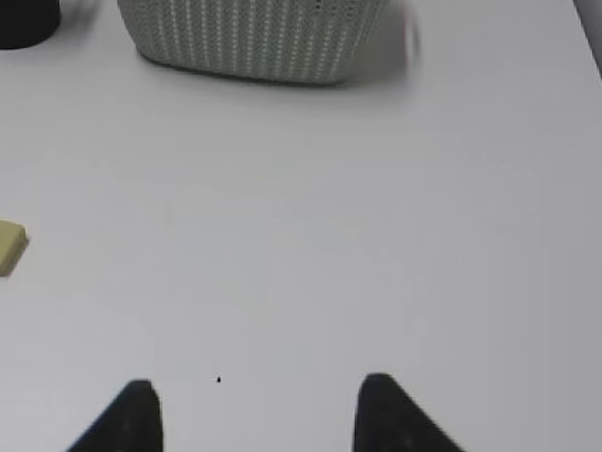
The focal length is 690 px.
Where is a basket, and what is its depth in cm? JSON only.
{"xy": [274, 28], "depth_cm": 45.6}
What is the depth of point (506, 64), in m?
0.532
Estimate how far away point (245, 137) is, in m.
0.469
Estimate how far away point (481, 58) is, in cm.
53.5
